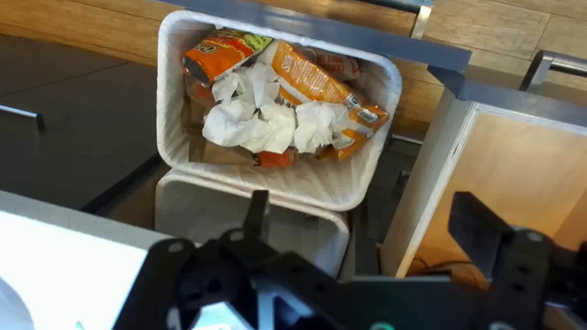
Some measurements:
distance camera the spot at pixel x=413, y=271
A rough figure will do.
54 cm.
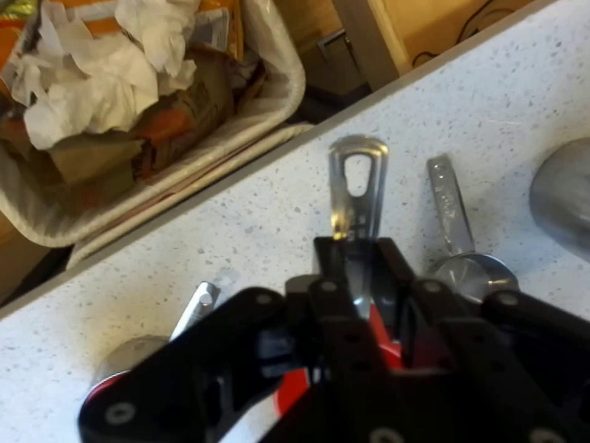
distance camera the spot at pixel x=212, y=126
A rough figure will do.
61 cm.
